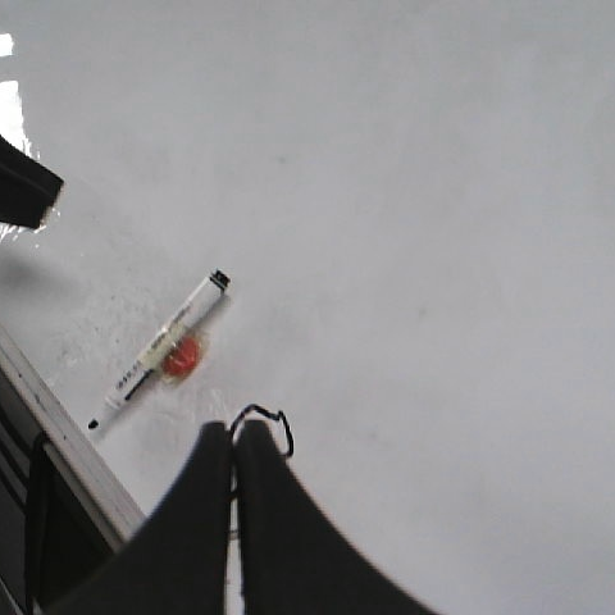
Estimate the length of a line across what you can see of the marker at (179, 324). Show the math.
True span ≈ 12.5 cm
Opposite edges: (108, 404), (224, 275)
Apparent span = √((224 − 108)² + (404 − 275)²) = 173 px
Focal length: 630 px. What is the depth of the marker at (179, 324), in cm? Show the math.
Depth = focal length × true span ÷ apparent span = 630 × 12.5 ÷ 173 = 45.5 cm
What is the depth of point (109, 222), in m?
0.53
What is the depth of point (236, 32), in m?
0.54
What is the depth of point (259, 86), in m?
0.50
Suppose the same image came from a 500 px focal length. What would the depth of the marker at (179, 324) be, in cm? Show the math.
Depth = focal length × true span ÷ apparent span = 500 × 12.5 ÷ 173 = 36.1 cm
